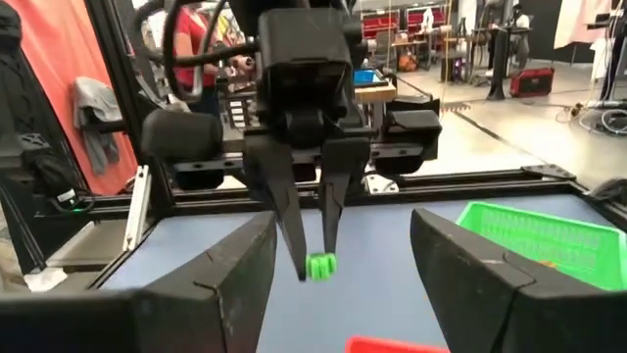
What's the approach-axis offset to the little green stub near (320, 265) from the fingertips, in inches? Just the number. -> 1.8
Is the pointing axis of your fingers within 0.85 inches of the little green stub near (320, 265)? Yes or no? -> no
